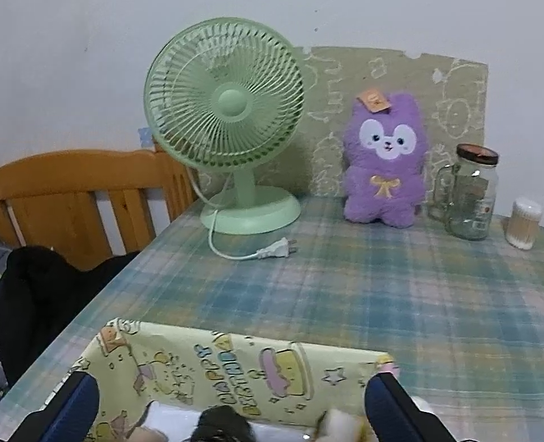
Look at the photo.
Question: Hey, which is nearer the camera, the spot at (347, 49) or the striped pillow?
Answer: Not in the image

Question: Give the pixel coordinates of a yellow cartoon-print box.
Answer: (234, 360)

